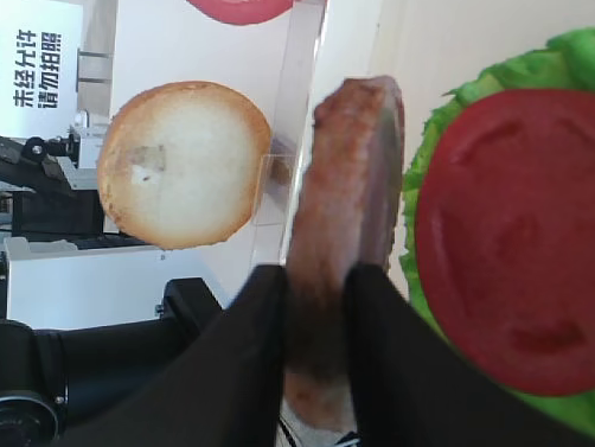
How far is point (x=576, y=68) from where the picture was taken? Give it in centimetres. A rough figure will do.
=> 15 cm
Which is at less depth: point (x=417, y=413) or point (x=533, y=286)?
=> point (x=417, y=413)
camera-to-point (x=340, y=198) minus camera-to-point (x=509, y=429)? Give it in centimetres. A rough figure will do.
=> 5 cm
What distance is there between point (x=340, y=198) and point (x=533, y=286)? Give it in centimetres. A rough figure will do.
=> 8 cm
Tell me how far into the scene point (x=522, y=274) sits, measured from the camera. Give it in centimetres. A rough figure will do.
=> 16 cm
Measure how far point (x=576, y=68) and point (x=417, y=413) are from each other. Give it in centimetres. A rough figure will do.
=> 12 cm
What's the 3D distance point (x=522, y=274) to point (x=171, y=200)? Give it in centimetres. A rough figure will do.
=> 20 cm
